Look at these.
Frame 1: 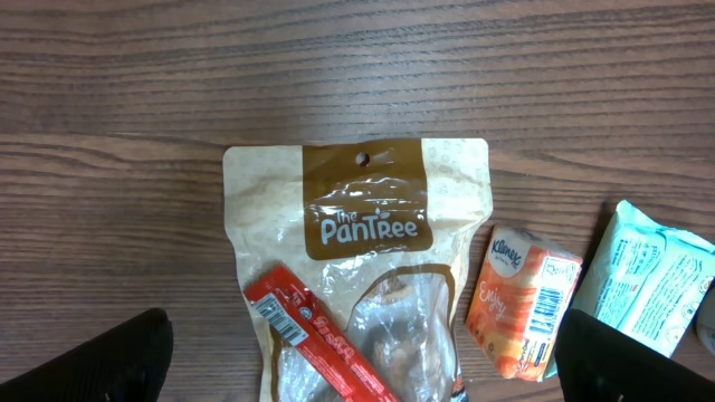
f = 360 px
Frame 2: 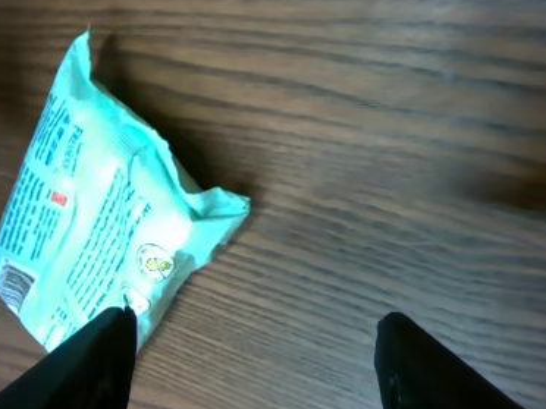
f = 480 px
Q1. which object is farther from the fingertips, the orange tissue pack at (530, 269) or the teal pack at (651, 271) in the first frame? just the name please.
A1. the teal pack

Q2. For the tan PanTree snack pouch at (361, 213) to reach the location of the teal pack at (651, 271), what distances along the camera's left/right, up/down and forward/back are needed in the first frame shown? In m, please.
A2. right: 0.184 m; down: 0.038 m; forward: 0.026 m

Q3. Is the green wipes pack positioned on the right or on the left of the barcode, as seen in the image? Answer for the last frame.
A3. right

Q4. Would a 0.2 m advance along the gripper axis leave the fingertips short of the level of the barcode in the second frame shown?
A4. no

